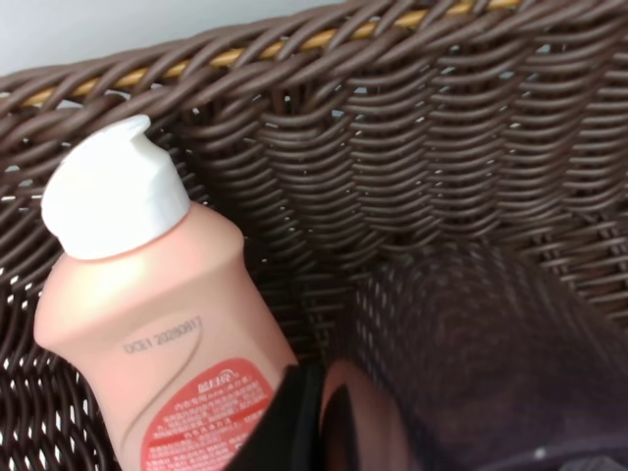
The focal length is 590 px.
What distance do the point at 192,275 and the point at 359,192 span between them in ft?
0.202

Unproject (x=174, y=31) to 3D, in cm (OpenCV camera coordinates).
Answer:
(-4.5, -6.5, 18.7)

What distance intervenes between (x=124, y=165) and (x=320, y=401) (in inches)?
2.42

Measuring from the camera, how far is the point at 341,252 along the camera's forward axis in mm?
196

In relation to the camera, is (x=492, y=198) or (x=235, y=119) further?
(x=492, y=198)

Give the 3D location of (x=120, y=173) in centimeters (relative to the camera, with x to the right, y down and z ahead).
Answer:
(-4.0, -1.3, 12.2)

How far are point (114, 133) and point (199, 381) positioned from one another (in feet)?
0.188

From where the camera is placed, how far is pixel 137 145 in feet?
0.408

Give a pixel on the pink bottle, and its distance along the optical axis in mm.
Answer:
(158, 335), 129 mm

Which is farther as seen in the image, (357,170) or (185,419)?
(357,170)

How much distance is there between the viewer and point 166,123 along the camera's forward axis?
0.436 feet

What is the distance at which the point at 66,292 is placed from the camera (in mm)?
126

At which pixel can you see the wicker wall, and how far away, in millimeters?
(412, 177), 169 millimeters

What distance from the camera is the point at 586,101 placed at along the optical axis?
155mm

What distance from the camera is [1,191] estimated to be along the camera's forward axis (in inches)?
5.76

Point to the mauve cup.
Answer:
[471,364]

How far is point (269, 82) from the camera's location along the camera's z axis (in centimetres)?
12.7

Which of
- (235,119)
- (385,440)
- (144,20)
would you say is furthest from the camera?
(144,20)

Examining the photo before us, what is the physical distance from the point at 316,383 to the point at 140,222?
0.161 ft

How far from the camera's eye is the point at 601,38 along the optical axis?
5.40 inches
